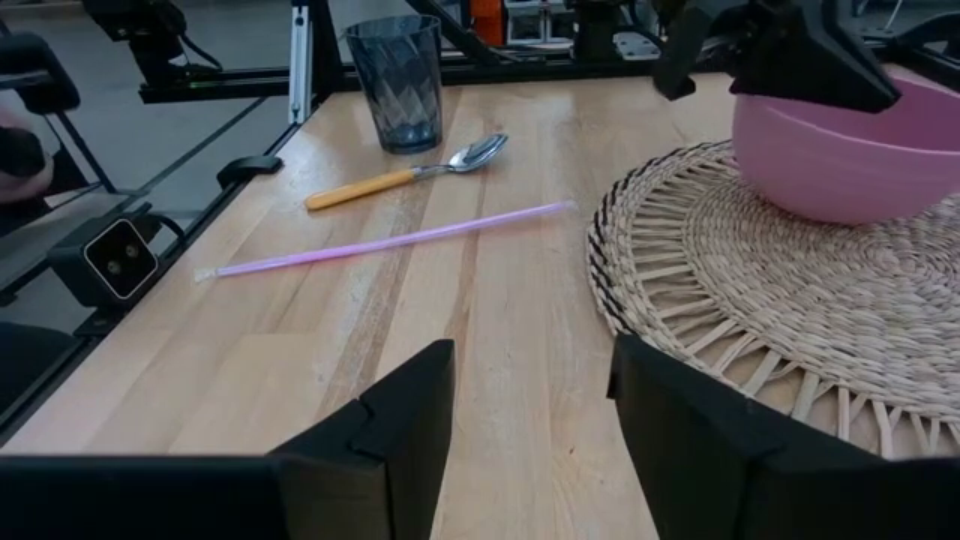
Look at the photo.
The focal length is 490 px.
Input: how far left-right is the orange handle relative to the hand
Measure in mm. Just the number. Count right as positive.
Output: -96
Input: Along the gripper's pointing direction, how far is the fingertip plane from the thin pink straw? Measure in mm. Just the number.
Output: 270
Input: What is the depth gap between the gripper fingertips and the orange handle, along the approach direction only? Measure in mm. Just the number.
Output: 338
